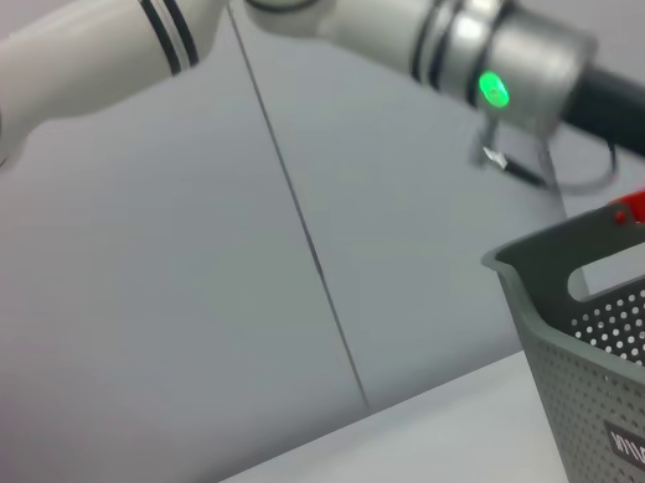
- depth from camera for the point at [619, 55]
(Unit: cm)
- 79.0 cm.
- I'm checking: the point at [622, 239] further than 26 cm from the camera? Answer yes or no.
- Yes.
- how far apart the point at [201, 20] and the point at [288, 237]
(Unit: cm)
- 42.9 cm.
